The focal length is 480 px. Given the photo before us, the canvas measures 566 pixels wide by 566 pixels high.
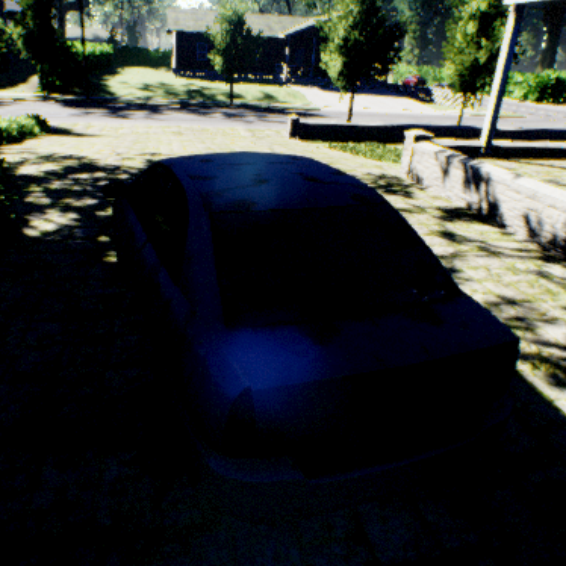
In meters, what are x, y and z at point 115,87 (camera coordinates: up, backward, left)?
(15.39, -36.53, 13.14)

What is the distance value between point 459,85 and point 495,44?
7.89 ft

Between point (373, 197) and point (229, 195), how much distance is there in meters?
1.00

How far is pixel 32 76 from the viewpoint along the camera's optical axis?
38.2 m

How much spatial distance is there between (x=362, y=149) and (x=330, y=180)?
16.3 meters

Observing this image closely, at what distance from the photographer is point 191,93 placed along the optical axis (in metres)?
37.0

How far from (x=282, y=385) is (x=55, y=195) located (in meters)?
7.35

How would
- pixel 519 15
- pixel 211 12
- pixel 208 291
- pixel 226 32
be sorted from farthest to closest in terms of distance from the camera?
pixel 211 12, pixel 226 32, pixel 519 15, pixel 208 291

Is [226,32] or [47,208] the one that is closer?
[47,208]

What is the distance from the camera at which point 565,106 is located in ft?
173

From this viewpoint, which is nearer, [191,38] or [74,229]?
[74,229]

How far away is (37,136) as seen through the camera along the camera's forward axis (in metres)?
16.3

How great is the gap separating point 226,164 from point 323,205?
982 mm

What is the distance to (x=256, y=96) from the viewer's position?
37948 mm

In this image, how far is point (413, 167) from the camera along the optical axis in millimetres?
10838

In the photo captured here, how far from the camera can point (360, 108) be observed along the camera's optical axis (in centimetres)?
3714

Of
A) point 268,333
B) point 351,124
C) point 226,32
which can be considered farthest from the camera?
point 226,32

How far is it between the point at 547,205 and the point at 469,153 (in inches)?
174

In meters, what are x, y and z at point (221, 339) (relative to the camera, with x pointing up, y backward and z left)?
(-0.27, -2.32, 0.30)

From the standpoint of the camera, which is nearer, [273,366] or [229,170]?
[273,366]

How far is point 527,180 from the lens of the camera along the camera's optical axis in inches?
303

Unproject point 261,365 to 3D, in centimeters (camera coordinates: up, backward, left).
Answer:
(-36, -216, 10)

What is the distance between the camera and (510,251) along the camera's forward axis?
281 inches
